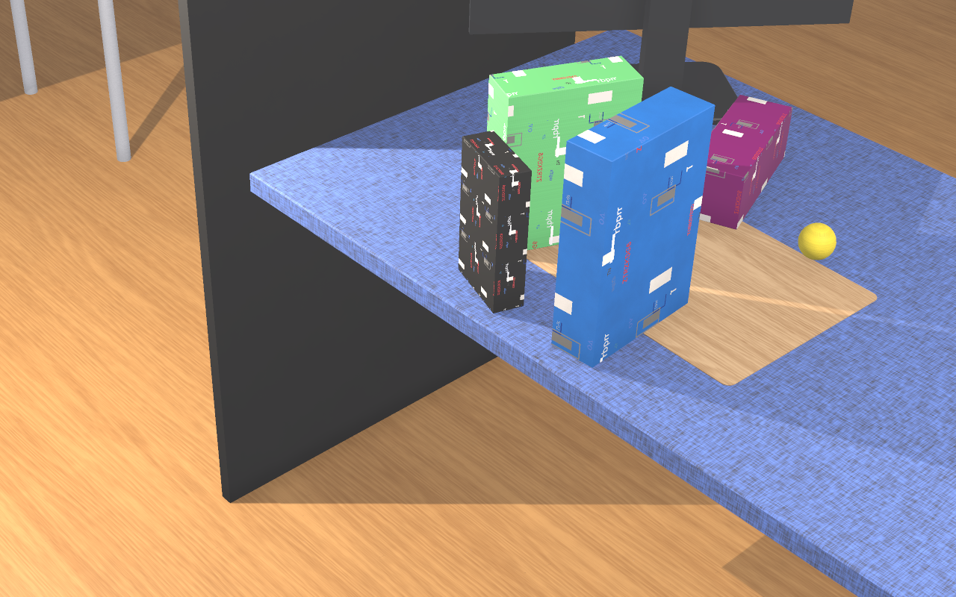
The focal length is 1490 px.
far object the box at (494,220) vs the monitor at (658,31): monitor
far object the spot at pixel (41,213) vs the spot at pixel (319,265): spot at pixel (41,213)
far object the spot at pixel (452,336) vs the spot at pixel (462,248): spot at pixel (452,336)
far object the spot at pixel (318,307) vs the spot at pixel (757,186): spot at pixel (318,307)
distance camera to the spot at pixel (487,63) (m): 2.20
